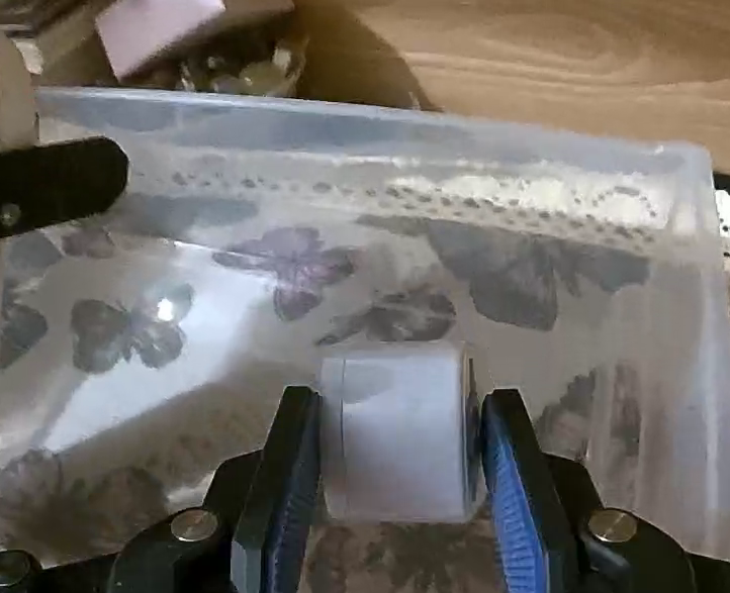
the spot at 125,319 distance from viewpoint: 23.3 cm
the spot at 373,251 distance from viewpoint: 24.6 cm
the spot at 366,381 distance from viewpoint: 11.5 cm
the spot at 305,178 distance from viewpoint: 26.4 cm
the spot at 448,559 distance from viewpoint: 16.0 cm
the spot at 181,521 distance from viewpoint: 8.1 cm
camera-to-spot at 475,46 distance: 28.9 cm
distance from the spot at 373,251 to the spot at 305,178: 4.7 cm
